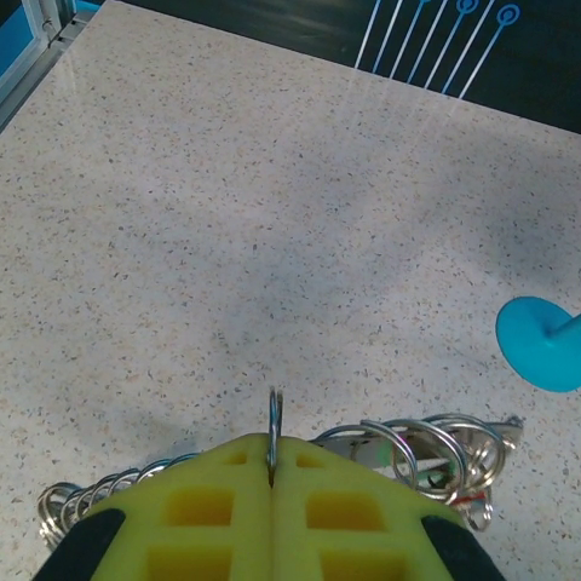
The blue goblet at (557, 345) sits 32.8 centimetres from the gripper's fingertips.
